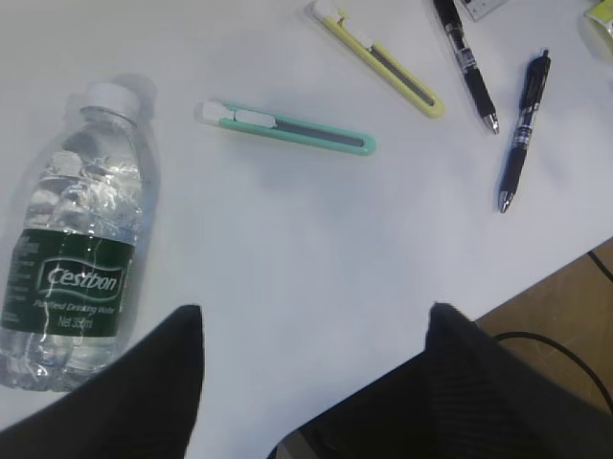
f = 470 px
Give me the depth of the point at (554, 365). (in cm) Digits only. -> 117.1
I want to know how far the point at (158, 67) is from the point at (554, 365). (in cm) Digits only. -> 119.7
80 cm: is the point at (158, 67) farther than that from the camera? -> No.
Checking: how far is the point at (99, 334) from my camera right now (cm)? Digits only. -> 25.9
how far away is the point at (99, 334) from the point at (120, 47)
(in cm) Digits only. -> 19.9
